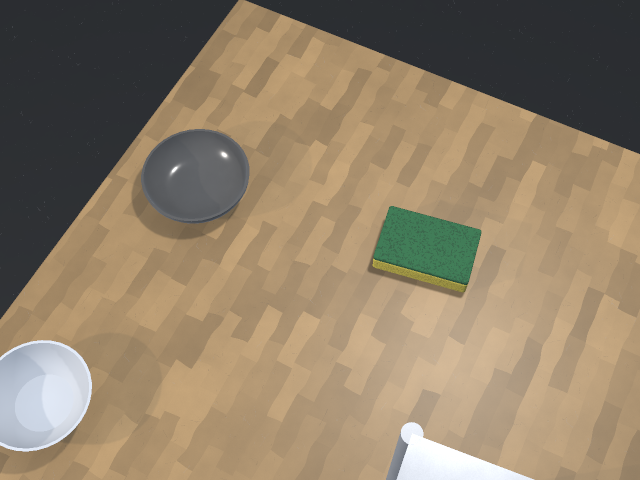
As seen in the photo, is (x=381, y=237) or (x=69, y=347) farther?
(x=381, y=237)

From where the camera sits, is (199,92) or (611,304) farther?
(199,92)

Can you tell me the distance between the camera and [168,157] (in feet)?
3.29

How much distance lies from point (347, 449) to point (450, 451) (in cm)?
34.3

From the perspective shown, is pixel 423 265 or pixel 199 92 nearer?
pixel 423 265

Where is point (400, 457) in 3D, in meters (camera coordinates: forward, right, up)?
(0.564, 0.056, -0.152)

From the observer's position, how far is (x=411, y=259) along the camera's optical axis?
36.24 inches

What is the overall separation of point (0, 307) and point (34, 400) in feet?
3.60

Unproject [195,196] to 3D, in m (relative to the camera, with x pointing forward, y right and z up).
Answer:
(0.990, -0.153, 0.053)

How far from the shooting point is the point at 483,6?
2291 millimetres

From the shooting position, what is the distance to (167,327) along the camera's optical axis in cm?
91.6

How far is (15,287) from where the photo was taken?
1.91 m

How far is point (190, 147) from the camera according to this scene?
1.01 m

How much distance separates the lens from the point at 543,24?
7.407 ft

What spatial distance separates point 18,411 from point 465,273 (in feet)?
1.68

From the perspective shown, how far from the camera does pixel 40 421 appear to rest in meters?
0.86

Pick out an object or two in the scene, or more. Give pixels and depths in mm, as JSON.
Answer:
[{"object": "sponge", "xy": [427, 248], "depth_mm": 927}]

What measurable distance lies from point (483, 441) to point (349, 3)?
5.586 ft
